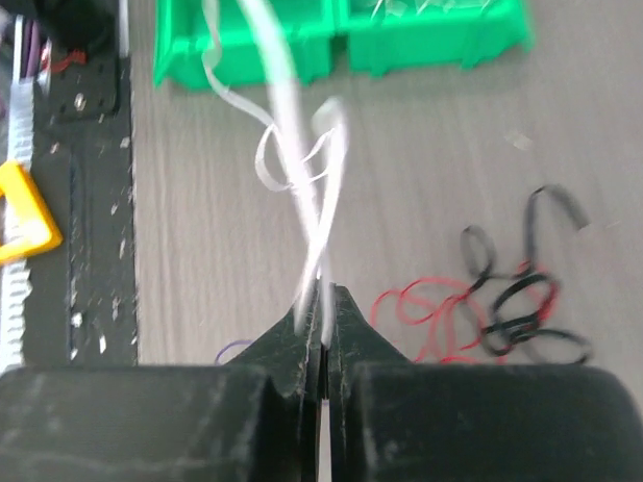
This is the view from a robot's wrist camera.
**Question:** distance from camera to the spot at pixel <177, 326>?
Options: 6 cm | 41 cm | 21 cm | 11 cm
**Answer:** 41 cm

**Question:** Say how much deeper the spot at pixel <285, 127> sits than the spot at pixel <77, 381>.
Options: 68 cm | 113 cm | 41 cm | 24 cm
**Answer:** 41 cm

**Question:** If I'm looking through this camera, how far away is the spot at pixel <114, 217>?
Options: 72 cm | 44 cm
**Answer:** 44 cm

**Question:** At what distance from the camera does the spot at pixel <174, 108> appear?
Options: 25 cm | 46 cm | 13 cm | 87 cm
**Answer:** 46 cm

**Question:** depth from camera for the spot at pixel <228, 191>
Options: 90 cm | 43 cm
**Answer:** 43 cm

